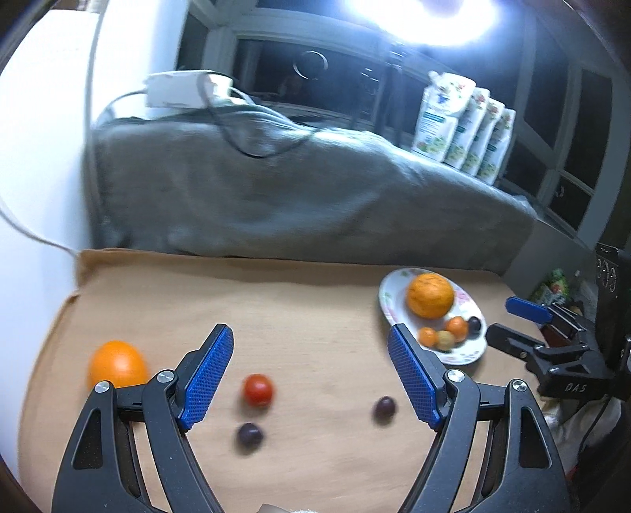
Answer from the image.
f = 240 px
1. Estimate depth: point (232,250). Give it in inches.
12.0 in
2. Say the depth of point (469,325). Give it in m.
0.280 m
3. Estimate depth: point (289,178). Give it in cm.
26.9 cm
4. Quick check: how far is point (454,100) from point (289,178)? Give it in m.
0.435 m
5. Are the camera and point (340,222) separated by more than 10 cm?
Yes
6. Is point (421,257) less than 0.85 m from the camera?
Yes
